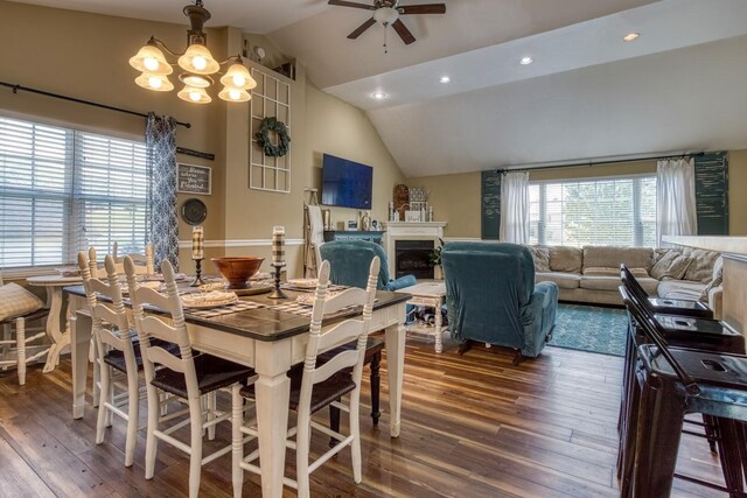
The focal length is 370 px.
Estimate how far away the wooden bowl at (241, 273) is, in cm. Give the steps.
Endpoints: (211, 259), (264, 259)
Physical span ≈ 29.7 cm
Span in the image = 264 - 211 = 53 px
Distance = focal length * physical span / span in the image = 370 * 29.7 / 53 = 207.3 cm
